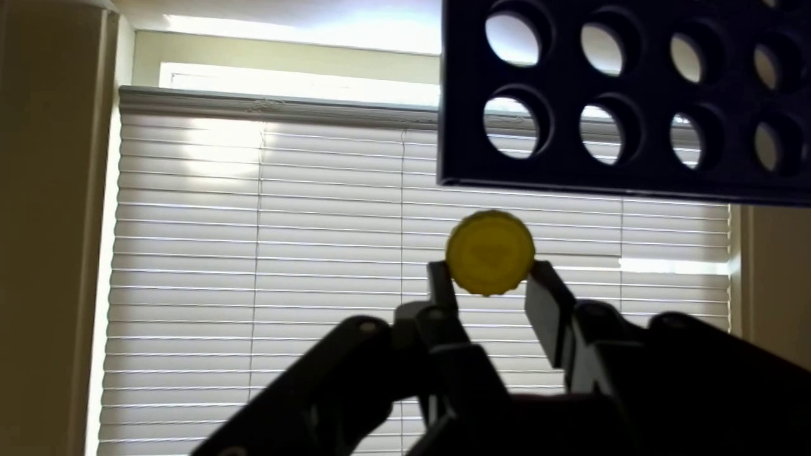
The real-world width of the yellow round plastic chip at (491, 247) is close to 1.2 inches.
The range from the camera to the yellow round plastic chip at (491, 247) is 6.2 inches.
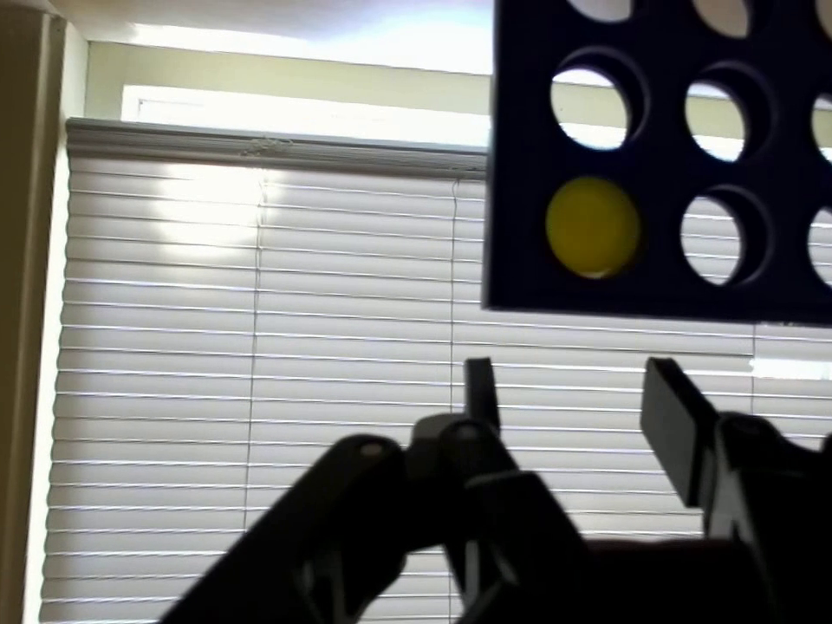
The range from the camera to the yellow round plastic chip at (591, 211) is 6.2 inches.
